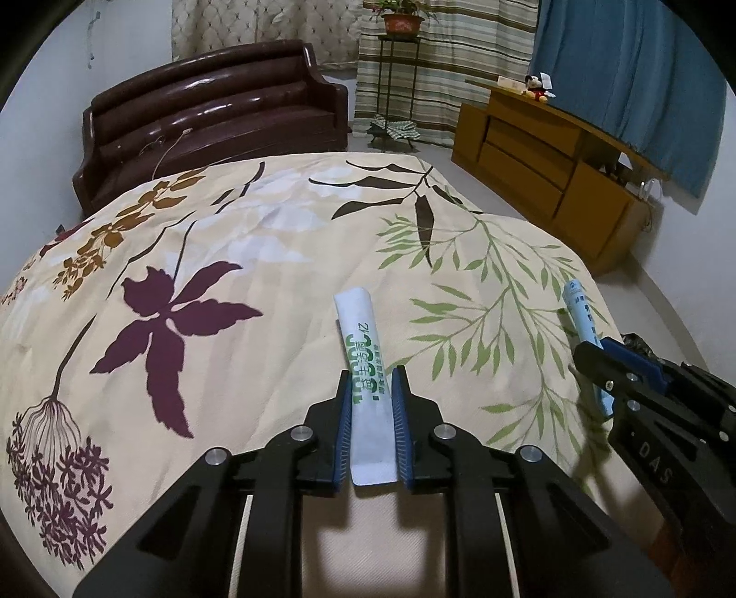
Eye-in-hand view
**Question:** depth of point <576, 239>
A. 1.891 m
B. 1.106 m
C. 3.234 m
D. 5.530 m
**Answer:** B

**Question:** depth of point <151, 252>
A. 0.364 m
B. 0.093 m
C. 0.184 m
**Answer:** C

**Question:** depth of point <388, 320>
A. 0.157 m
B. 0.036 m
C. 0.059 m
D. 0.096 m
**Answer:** A

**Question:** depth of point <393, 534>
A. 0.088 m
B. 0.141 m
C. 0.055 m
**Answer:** A

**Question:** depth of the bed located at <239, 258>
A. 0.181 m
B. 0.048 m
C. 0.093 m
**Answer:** A

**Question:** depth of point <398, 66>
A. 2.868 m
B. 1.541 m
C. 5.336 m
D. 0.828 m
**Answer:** B

